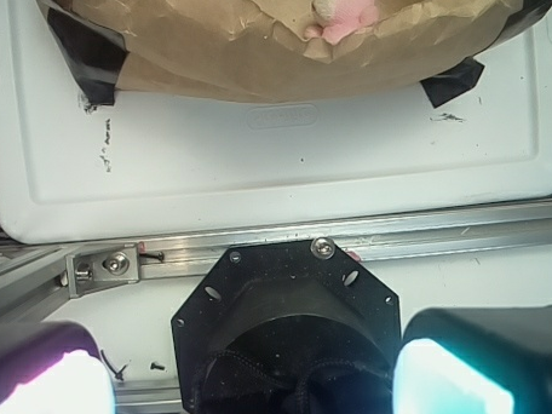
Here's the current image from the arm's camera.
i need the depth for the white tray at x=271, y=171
It's about 28.9 cm away.

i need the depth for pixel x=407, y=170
It's about 29.0 cm away.

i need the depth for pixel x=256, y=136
It's about 28.6 cm away.

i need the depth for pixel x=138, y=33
It's about 16.2 cm away.

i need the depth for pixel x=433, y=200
It's about 29.1 cm away.

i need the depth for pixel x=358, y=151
It's about 28.9 cm away.

